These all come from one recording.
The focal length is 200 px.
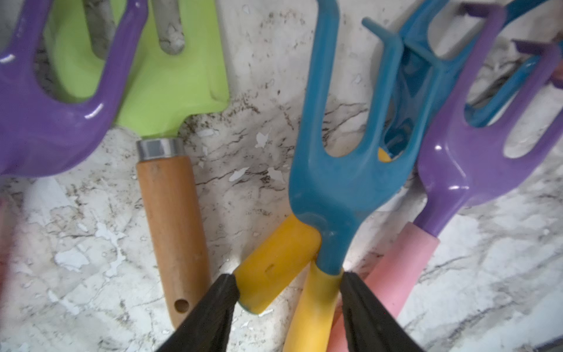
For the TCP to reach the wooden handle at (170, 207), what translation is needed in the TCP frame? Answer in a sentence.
The fingertips will meet the wooden handle at (170, 207) after a gripper-frame move of 5.5 cm to the left, 3.6 cm up and 1.1 cm forward.
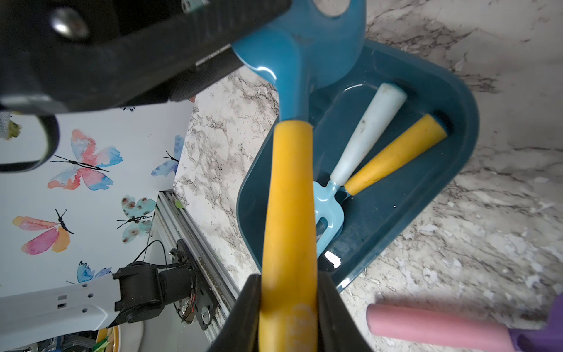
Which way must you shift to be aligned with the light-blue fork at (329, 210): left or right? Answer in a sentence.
From the hand's current position, the light-blue fork at (329, 210) is to the right.
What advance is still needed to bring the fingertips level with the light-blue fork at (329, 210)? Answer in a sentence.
The forward offset of the light-blue fork at (329, 210) from the gripper's fingertips along the tool axis is 12.7 cm.
